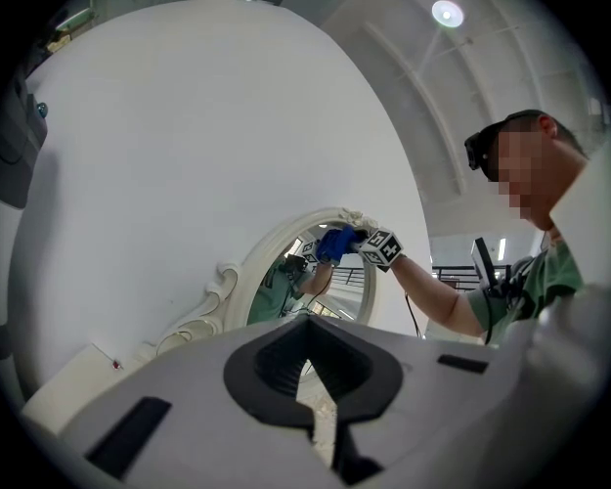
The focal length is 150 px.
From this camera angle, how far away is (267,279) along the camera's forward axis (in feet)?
1.233

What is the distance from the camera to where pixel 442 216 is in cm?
357.8

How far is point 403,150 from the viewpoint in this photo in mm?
1151

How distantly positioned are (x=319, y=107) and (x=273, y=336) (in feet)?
2.664

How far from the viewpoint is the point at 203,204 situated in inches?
11.64

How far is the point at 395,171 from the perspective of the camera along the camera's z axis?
2.937 feet

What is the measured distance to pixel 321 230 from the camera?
0.485m

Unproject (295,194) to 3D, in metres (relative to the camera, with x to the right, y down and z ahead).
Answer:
(-0.029, -0.150, 0.426)

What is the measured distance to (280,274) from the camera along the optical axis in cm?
40.1

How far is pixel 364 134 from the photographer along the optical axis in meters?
0.700

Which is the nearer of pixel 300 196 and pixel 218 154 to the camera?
pixel 218 154

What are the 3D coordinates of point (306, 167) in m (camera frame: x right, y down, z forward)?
(0.003, -0.254, 0.454)

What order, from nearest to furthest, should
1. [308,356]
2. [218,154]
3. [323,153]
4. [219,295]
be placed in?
[308,356] < [219,295] < [218,154] < [323,153]

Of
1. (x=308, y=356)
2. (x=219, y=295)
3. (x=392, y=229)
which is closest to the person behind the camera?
(x=308, y=356)

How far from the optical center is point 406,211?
3.029 ft

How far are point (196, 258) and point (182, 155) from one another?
25.7cm

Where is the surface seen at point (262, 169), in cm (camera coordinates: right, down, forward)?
(-11.9, -20.7, 37.4)

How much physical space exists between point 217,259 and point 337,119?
78.1 cm

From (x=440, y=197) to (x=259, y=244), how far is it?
5.407m

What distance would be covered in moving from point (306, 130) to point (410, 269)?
58.1 cm

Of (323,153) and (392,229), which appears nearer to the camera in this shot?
(323,153)

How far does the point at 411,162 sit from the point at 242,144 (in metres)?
5.308

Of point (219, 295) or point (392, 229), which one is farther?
point (392, 229)
